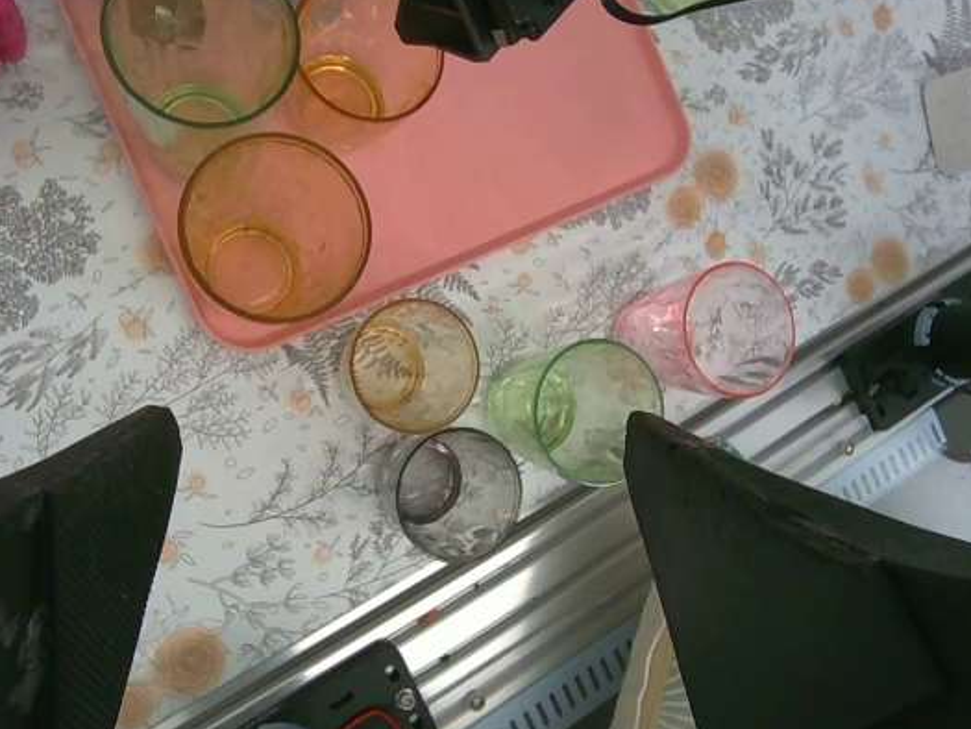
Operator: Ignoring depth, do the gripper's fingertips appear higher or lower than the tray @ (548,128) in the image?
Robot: lower
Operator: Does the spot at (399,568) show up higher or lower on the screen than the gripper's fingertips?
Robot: lower
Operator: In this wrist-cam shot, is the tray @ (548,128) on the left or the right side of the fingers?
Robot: right
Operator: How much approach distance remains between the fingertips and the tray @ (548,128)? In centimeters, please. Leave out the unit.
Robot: 35.9
